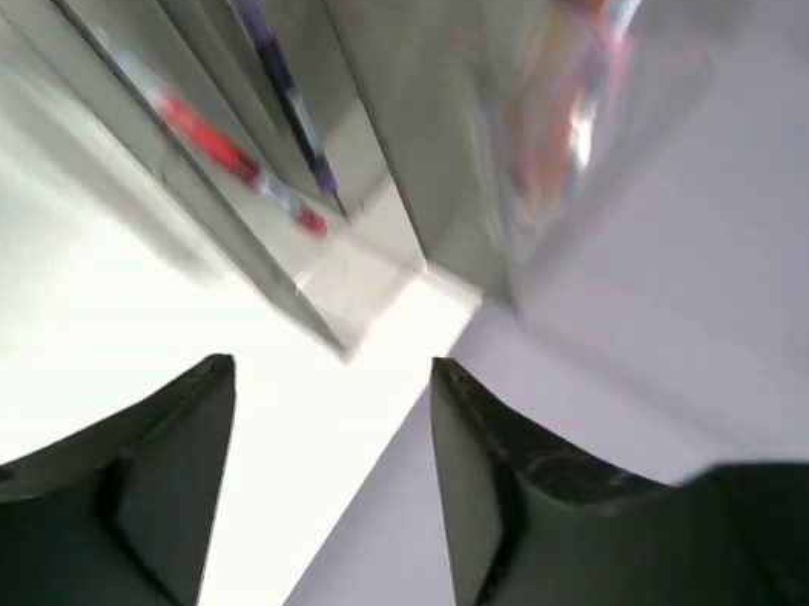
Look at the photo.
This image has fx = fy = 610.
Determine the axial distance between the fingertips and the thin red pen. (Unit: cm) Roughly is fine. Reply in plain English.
Moving straight along its axis, the tool tip reaches the level of the thin red pen after 9 centimetres.
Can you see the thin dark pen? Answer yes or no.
yes
